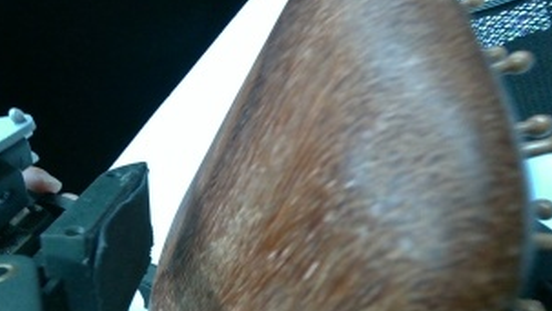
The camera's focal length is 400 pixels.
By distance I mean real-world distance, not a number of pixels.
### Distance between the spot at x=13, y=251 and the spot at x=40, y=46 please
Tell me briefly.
About 1.118 meters apart.

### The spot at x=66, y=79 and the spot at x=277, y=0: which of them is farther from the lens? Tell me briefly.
It's the spot at x=66, y=79.

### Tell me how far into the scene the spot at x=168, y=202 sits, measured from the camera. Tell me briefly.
0.404 meters from the camera.

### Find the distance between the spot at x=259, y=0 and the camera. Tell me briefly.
0.577 meters or so.

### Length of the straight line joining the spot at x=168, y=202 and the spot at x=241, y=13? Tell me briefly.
Around 0.326 meters, point to point.

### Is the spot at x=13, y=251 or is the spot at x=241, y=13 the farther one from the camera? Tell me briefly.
Probably the spot at x=241, y=13.

